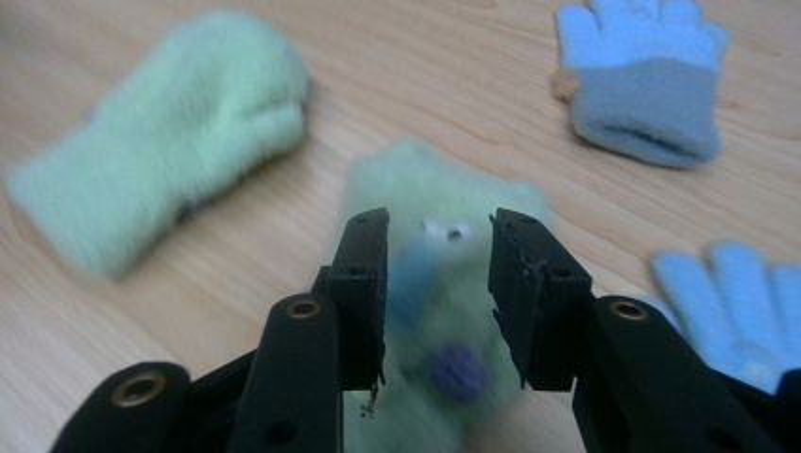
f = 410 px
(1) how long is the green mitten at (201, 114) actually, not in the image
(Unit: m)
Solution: 0.108
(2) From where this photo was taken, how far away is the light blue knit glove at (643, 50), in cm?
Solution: 20.1
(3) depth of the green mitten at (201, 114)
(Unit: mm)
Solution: 150
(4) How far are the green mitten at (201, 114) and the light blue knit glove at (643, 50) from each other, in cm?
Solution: 20.5
